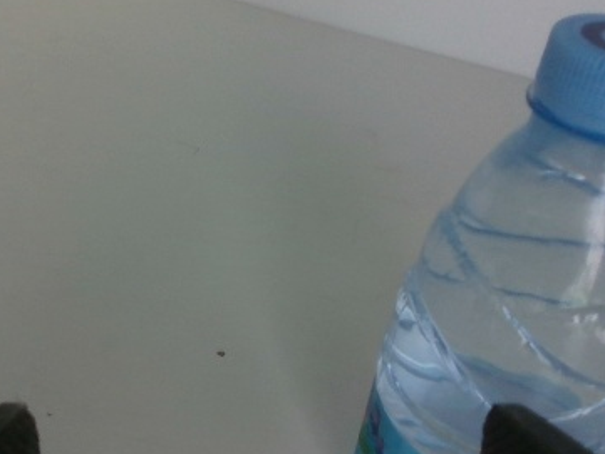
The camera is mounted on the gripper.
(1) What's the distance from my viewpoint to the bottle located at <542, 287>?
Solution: approximately 165 millimetres
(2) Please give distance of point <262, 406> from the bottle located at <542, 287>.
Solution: approximately 139 millimetres
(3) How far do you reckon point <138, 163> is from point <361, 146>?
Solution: approximately 132 millimetres
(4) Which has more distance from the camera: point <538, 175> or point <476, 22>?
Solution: point <476, 22>
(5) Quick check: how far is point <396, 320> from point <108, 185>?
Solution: approximately 227 millimetres
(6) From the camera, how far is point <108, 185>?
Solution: approximately 381 millimetres
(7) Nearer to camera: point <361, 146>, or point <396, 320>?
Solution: point <396, 320>
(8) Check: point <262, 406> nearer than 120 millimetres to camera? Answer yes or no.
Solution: no
